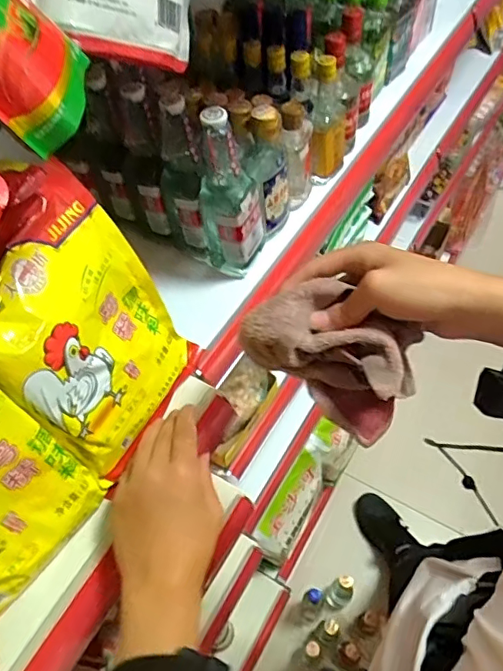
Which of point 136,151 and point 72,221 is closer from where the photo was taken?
point 72,221

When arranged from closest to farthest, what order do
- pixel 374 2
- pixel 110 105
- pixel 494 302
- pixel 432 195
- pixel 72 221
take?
pixel 494 302 → pixel 72 221 → pixel 110 105 → pixel 374 2 → pixel 432 195

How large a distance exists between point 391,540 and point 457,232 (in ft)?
3.90

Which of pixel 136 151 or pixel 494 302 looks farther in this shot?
pixel 136 151

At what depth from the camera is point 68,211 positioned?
43.3 centimetres

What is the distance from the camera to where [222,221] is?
56.6cm

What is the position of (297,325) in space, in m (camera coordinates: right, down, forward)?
(0.035, -0.007, 0.404)

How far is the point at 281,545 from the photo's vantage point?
1229 mm

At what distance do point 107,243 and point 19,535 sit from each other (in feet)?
0.81

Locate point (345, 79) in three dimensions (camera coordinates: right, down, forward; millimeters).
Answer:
(128, -347, 712)

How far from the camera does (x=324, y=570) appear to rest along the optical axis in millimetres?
1565

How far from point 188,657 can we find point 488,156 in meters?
2.58

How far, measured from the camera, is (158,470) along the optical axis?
41.5 cm

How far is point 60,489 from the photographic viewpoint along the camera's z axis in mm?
425

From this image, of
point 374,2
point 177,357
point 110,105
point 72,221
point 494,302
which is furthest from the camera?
point 374,2

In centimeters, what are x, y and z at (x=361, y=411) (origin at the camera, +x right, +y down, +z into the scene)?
(9.0, 6.2, 42.9)

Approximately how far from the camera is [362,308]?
0.39 meters

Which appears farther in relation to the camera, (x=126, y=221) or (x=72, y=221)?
(x=126, y=221)

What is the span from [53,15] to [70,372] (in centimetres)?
25.3

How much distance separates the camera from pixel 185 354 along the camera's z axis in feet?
1.77

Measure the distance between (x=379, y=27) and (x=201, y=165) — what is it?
1.465 ft

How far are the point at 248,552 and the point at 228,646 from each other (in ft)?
1.22

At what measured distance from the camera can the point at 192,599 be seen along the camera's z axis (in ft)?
1.26
